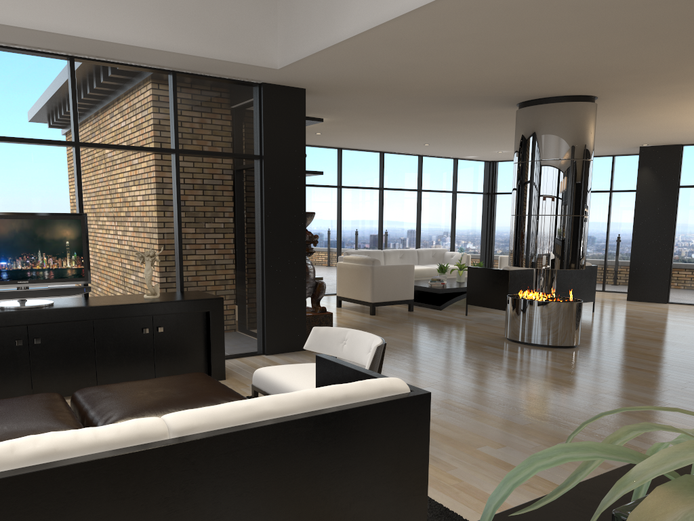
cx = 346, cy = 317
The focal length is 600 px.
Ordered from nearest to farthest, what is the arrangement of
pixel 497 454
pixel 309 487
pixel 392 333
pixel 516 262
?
pixel 309 487, pixel 497 454, pixel 516 262, pixel 392 333

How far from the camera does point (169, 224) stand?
564cm

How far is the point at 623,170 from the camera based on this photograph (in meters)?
11.9

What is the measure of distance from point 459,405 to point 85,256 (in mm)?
3211

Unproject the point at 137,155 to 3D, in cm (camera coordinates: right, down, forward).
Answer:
(-189, -146, 540)

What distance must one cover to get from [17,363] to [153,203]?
1.89 metres

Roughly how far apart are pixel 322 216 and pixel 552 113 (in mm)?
5420

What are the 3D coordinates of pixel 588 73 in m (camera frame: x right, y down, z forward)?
(2.18, -2.20, 5.40)

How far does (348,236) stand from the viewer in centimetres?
1153

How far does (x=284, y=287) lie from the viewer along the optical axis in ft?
20.7

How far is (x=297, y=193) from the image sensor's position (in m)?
6.24

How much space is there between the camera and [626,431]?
19.1 inches

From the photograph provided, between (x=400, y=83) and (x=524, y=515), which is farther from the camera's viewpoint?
(x=400, y=83)

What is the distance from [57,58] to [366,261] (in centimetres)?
511

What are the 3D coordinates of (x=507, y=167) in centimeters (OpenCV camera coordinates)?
(355, -330, 1319)

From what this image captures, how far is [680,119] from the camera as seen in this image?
777cm

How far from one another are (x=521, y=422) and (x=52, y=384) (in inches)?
139

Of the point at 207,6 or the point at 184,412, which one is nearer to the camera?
the point at 184,412

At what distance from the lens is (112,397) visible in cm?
316

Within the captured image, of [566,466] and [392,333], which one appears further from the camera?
[392,333]

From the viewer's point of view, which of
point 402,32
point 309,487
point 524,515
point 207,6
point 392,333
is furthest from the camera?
point 392,333

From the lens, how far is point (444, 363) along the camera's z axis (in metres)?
6.02

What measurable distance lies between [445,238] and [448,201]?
0.78 meters
